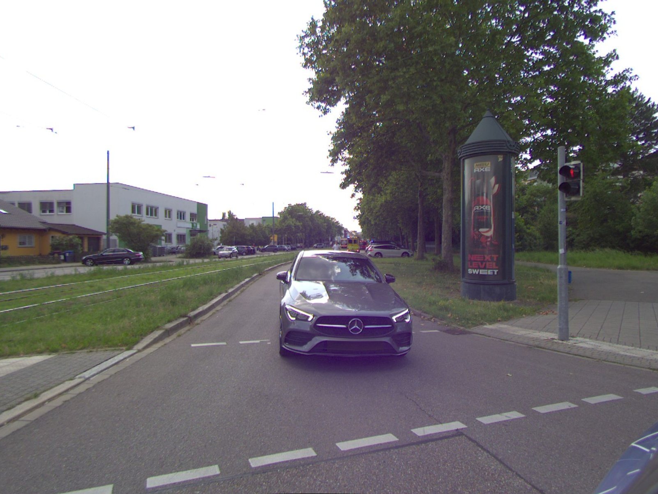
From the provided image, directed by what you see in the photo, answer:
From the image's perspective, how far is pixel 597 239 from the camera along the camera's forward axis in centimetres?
3434

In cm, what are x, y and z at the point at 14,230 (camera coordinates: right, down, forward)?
(-3147, -159, 3987)

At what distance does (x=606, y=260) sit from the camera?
84.0ft

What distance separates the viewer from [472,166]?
11.9 m

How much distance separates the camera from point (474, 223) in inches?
467

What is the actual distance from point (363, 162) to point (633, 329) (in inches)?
673

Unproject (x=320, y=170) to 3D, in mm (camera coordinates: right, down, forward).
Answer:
(-767, -7063, 38858)

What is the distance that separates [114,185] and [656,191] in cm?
5530

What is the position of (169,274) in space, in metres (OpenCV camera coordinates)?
(-8.12, 1.33, 20.53)

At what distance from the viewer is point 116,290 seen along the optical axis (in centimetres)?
1323

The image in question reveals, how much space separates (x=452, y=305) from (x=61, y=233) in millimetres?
45462

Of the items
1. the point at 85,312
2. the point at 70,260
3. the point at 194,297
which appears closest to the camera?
the point at 85,312

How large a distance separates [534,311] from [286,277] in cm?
665

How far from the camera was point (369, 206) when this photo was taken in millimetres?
42879

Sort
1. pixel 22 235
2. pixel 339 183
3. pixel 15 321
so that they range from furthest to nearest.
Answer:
1. pixel 22 235
2. pixel 339 183
3. pixel 15 321

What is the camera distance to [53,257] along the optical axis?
3493 centimetres

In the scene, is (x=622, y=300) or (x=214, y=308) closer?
(x=214, y=308)

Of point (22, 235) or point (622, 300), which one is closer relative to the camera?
point (622, 300)

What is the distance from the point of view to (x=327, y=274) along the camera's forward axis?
8382mm

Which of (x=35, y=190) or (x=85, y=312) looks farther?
(x=35, y=190)

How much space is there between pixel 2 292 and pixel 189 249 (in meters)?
38.4

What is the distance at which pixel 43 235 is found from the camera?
43.1m

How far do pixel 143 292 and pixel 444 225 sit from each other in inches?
527
